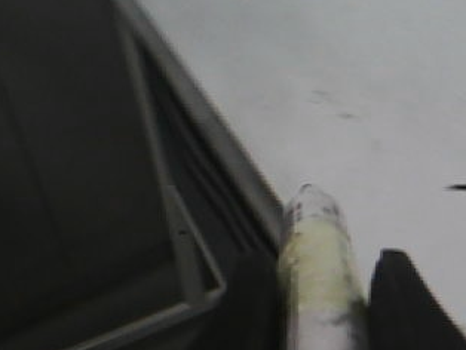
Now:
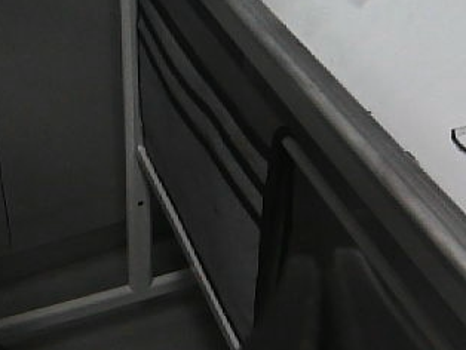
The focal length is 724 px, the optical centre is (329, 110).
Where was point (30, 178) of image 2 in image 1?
[79, 217]
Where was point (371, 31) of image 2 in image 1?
[340, 201]
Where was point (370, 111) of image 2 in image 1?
hidden
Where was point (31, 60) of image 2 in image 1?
[62, 114]
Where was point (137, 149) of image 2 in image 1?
[168, 187]
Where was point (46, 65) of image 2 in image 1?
[77, 117]
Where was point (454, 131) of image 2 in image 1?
hidden
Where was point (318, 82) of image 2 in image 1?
hidden
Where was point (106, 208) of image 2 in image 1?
[155, 230]
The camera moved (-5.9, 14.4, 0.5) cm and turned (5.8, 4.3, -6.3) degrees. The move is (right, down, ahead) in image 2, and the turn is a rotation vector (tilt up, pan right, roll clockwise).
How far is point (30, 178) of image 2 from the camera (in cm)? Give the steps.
In image 1: (79, 217)
Lens distortion: small
With the camera's turn undone = (79, 217) rotated by (-5.8, -4.3, 6.3) degrees = (-4, 265)
Shift in y = 265 - 178 = 87 px
Pixels from centre = 265 - 110 = 155 px
Depth = (focal length * move down - pixels from centre * move ahead) / shift = (724 * 14.4 - 155 * 0.5) / 87 = (10425.6 - 77.5) / 87 = 10348.1 / 87 = 118.9 cm
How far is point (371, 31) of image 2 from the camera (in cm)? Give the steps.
In image 1: (340, 201)
Lens distortion: small
With the camera's turn undone = (340, 201) rotated by (-5.8, -4.3, 6.3) degrees = (271, 274)
Shift in y = 274 - 31 = 243 px
Pixels from centre = 274 - 110 = 164 px
Depth = (focal length * move down - pixels from centre * move ahead) / shift = (724 * 14.4 - 164 * 0.5) / 243 = (10425.6 - 82) / 243 = 10343.6 / 243 = 42.6 cm
